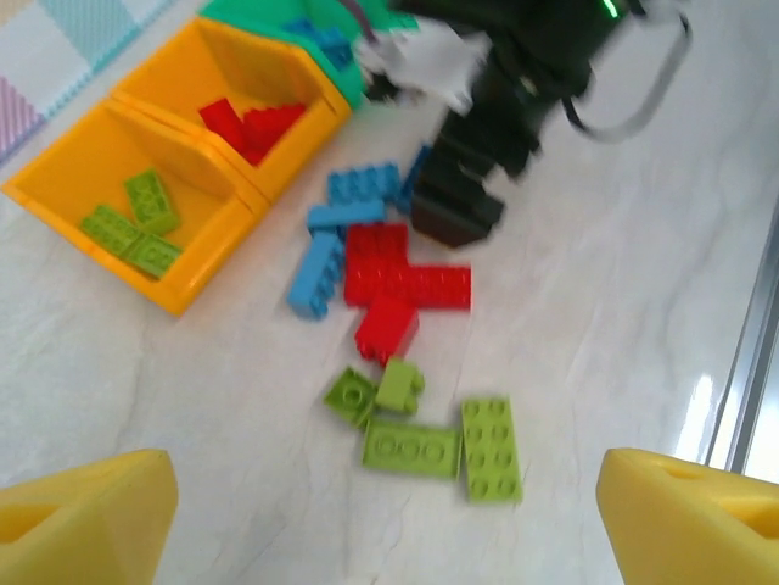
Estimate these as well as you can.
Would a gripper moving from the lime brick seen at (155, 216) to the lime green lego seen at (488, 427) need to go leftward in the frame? No
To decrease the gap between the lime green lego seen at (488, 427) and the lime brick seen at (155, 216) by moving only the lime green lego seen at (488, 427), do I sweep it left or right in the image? Left
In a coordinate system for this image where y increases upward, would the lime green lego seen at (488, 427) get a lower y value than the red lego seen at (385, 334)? Yes
